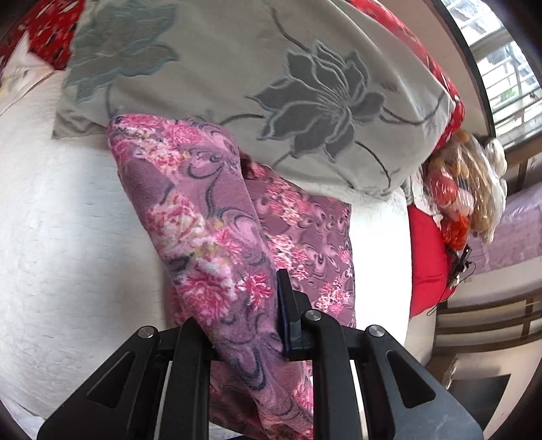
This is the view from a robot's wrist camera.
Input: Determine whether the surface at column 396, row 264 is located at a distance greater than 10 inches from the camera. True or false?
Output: True
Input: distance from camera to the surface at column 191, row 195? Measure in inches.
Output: Roughly 3.1 inches
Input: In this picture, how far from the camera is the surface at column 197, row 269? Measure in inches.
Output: Roughly 2.8 inches
